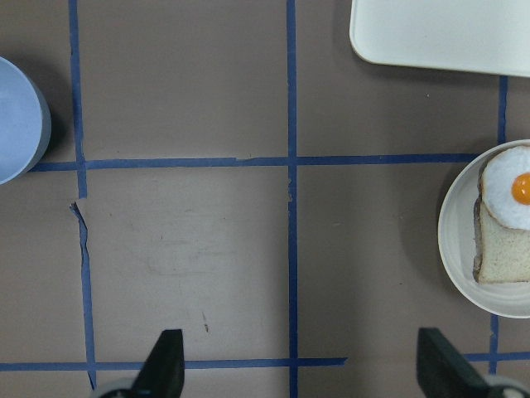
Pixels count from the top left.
How far must the arm move sideways so the gripper is aligned with the plate at [501, 298] (centimetres)? Reply in plain English.
Answer:
Looks like 26.2 cm to the right.
If the hand keeps moving straight where it points, how far until the fingertips are level with the plate at [501, 298] (centimetres)? Reply in plain English.
Answer:
27.9 cm more.
